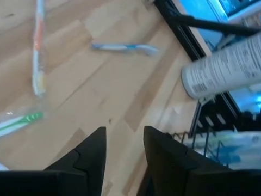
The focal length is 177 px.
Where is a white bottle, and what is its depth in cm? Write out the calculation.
Location: (232, 60)
Edges: (227, 47), (245, 85)
Size in the image = sqrt((245 - 227)^2 + (85 - 47)^2) = 42 px
Physical size ≈ 9.7 cm
Depth = focal length * physical size / size in the image = 177 * 9.7 / 42 = 40.9 cm
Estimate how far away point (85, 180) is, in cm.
5.1
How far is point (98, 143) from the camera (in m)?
0.078
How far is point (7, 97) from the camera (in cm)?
21.4
